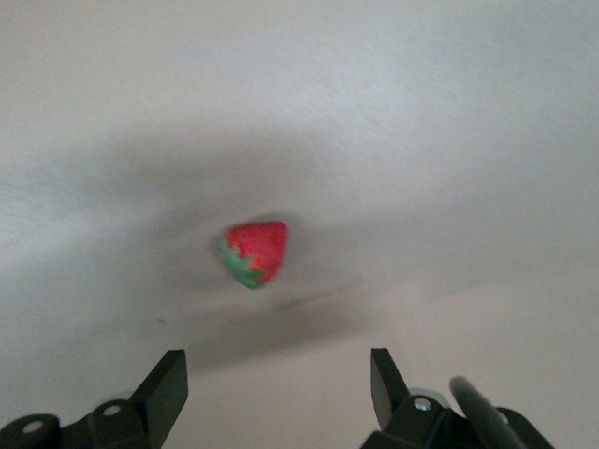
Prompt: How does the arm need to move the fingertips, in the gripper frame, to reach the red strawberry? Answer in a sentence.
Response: Go 1.4 cm to the left, 4.5 cm up and 2.7 cm forward.

